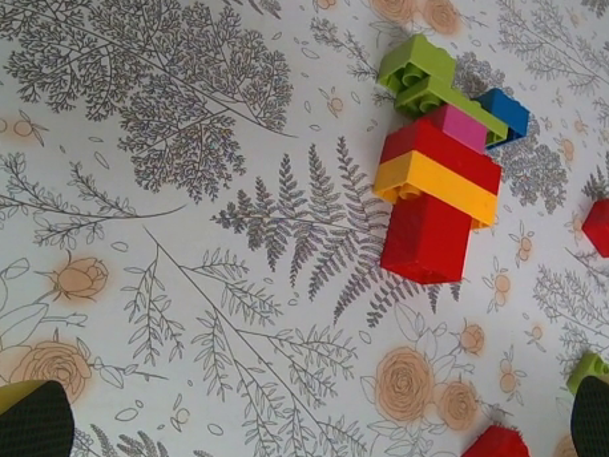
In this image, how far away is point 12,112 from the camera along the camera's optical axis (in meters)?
0.215

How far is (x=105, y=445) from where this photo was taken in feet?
0.698

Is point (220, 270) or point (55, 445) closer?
point (55, 445)

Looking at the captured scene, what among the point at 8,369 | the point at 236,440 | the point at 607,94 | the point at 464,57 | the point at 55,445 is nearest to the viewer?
the point at 55,445

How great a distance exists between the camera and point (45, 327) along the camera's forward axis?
0.686ft

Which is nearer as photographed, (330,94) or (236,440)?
(236,440)

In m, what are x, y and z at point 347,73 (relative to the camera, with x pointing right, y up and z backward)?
(0.025, 0.090, -0.299)

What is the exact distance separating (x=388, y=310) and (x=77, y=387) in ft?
0.522

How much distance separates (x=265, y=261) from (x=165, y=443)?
3.63 inches

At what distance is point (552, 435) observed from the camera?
1.088 ft

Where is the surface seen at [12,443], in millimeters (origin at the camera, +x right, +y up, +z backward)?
(-44, -33, -79)

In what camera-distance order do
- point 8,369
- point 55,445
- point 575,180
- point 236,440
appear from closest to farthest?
point 55,445 → point 8,369 → point 236,440 → point 575,180

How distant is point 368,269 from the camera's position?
11.23 inches

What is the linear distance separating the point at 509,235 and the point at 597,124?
0.491 feet

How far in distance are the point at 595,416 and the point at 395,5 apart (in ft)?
0.970

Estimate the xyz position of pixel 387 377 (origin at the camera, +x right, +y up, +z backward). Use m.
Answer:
(0.045, -0.080, -0.280)

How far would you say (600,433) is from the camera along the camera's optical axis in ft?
0.281

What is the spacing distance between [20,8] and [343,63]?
6.51 inches

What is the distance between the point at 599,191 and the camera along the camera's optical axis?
39.5 cm

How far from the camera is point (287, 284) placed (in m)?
0.261

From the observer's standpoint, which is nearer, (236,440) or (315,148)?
(236,440)

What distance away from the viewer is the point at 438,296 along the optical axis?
305 mm

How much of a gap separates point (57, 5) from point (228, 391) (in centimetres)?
19.1
